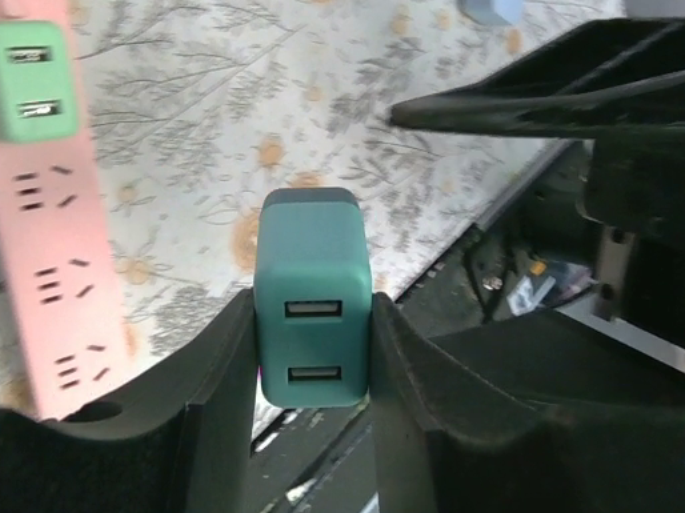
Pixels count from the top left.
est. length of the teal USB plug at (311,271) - 5 centimeters.
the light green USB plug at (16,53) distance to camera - 19 centimeters.
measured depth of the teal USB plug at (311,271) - 12 centimeters.
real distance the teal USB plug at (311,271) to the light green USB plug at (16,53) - 14 centimeters.
